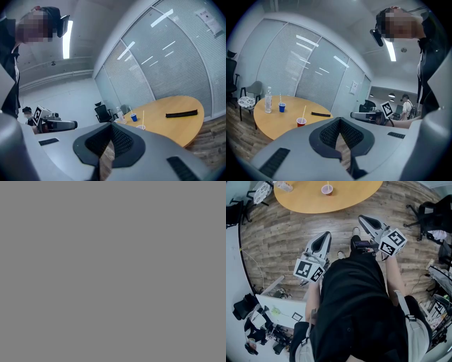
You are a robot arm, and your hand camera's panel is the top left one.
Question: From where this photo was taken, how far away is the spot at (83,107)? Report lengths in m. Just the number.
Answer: 2.52

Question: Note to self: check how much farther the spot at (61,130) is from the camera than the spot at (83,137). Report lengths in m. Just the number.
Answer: 0.07

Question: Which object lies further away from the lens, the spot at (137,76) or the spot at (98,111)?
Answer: spot at (98,111)

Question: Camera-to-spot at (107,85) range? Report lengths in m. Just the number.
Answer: 2.32

